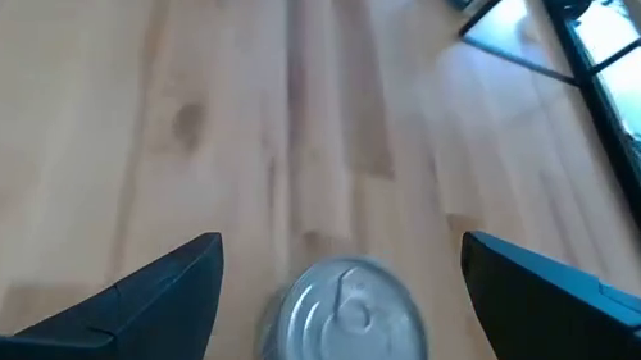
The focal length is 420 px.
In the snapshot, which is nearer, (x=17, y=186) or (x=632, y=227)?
(x=17, y=186)

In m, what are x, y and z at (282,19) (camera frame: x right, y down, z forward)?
(-0.030, -0.128, 0.331)

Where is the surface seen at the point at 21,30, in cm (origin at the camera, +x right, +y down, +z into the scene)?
(-16.7, -8.4, 22.5)

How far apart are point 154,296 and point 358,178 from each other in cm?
23.4

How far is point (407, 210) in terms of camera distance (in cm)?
30.2

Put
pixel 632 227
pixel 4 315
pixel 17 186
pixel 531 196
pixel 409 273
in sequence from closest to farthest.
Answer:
pixel 4 315 → pixel 17 186 → pixel 409 273 → pixel 531 196 → pixel 632 227

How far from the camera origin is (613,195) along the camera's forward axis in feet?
1.490

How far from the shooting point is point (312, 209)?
26.4 centimetres

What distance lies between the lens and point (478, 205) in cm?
34.3

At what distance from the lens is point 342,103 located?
0.321 metres

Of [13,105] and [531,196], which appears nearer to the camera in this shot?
[13,105]

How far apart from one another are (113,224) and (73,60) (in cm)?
10.2

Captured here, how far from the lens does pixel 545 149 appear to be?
17.01 inches

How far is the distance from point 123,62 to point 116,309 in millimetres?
222

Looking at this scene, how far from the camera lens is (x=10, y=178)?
191 mm

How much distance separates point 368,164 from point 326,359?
150 mm

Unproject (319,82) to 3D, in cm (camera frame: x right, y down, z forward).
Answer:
(-0.1, -7.5, 32.0)

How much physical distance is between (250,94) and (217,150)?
0.054m

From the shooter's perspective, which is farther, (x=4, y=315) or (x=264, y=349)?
(x=264, y=349)

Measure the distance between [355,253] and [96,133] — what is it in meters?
0.166

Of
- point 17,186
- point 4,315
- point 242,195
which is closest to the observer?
point 4,315

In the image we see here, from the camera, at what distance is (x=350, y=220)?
274 millimetres

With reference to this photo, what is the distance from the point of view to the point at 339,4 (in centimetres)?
37.8
